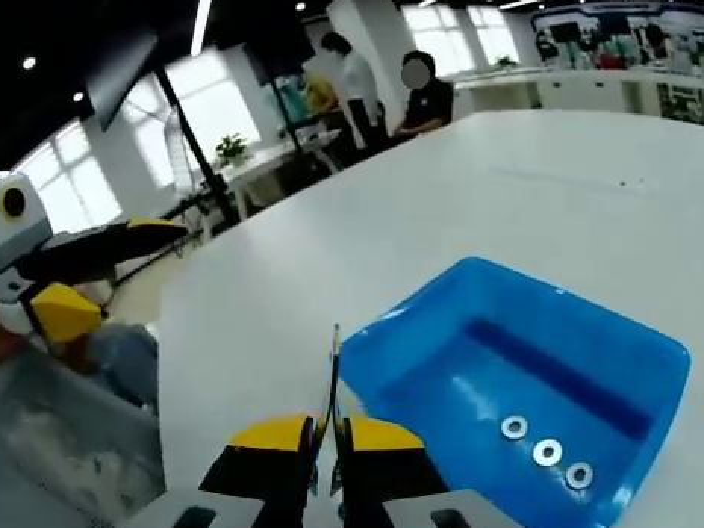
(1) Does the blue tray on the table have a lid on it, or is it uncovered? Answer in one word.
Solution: Uncovered
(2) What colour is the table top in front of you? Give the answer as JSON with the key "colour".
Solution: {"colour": "white"}
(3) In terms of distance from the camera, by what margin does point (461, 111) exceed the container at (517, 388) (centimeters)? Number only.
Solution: 244.5
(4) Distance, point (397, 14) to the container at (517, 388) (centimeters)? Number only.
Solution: 445.2
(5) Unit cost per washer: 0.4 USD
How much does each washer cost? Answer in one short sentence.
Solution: Each washer costs 0.4 USD.
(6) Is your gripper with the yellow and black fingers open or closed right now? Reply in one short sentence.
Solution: My gripper is closed.
